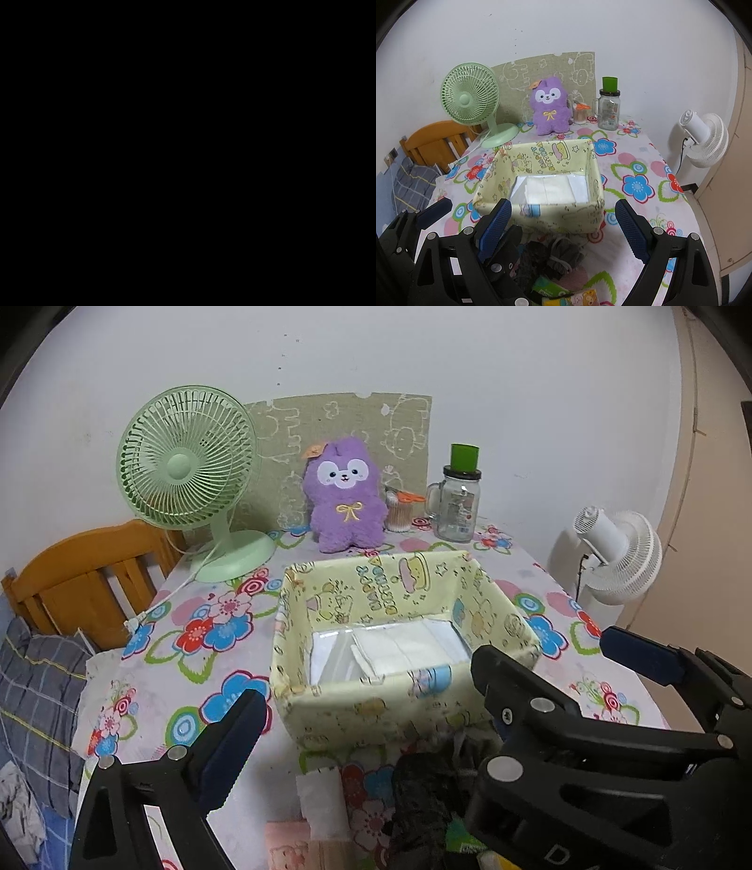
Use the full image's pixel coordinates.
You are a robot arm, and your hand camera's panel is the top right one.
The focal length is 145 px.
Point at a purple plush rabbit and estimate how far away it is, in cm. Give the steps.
Position in the image: (551, 106)
Opposite edges: (532, 109), (567, 103)
Size in the image = sqrt((567 - 532)^2 + (109 - 103)^2) = 36 px
True size ≈ 12.7 cm
Distance from the camera = focal length * true size / size in the image = 145 * 12.7 / 36 = 51.2 cm
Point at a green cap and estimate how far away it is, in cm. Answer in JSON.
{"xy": [610, 85], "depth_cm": 40.0}
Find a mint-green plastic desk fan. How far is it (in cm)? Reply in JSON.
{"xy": [474, 106], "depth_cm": 35.6}
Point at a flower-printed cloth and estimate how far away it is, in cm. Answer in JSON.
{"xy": [634, 165], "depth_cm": 35.0}
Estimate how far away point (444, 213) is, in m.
0.120
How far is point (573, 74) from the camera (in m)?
0.496
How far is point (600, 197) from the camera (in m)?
0.176
